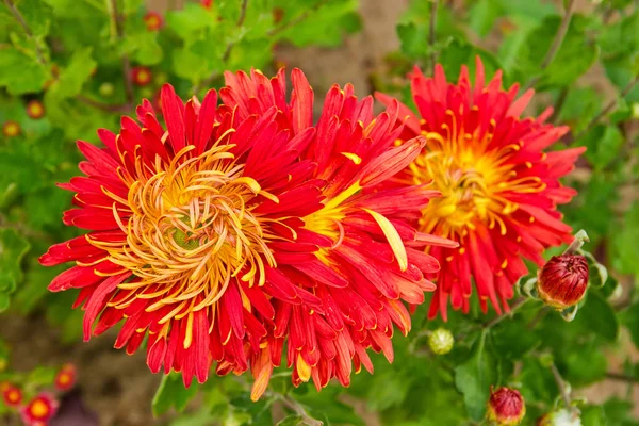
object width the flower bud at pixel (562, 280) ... 13 mm
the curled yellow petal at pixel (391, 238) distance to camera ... 233 mm
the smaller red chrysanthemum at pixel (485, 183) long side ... 75 mm
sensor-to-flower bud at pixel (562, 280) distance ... 251 mm
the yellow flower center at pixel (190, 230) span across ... 45 mm
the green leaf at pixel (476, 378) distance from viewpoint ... 293 mm
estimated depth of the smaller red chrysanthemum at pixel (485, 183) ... 283 mm
